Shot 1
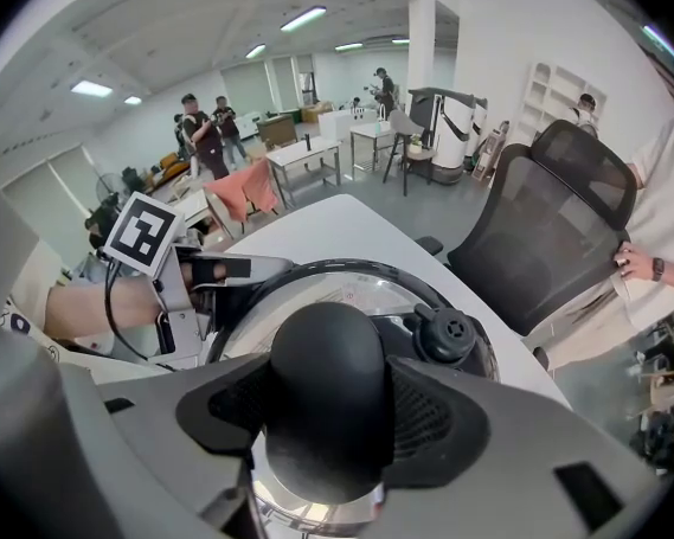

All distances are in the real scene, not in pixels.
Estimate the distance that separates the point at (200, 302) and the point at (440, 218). 199.1 centimetres
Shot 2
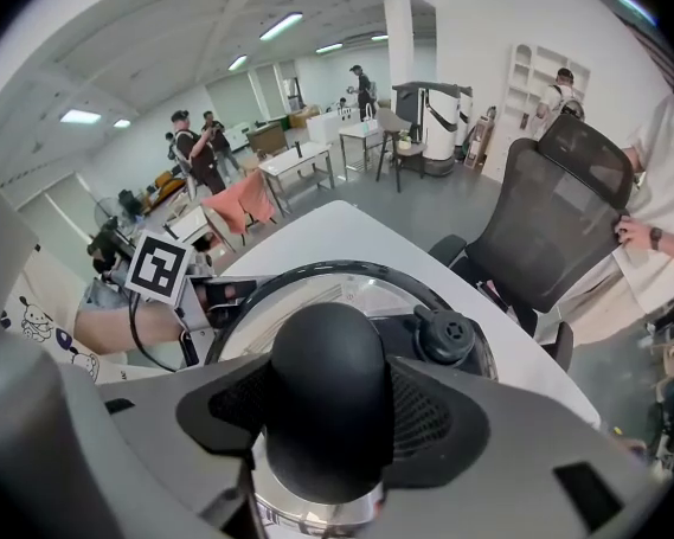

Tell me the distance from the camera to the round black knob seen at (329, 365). 7.9 centimetres
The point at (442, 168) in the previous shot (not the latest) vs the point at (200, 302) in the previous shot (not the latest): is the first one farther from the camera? yes
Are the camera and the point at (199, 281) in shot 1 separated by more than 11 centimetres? yes
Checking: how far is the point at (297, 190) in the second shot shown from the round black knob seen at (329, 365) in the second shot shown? 214.9 centimetres
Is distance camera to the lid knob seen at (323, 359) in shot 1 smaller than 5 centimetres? no
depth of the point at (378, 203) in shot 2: 184.3 centimetres
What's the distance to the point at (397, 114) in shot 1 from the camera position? 146.8 centimetres
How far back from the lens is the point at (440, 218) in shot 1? 165.5 centimetres
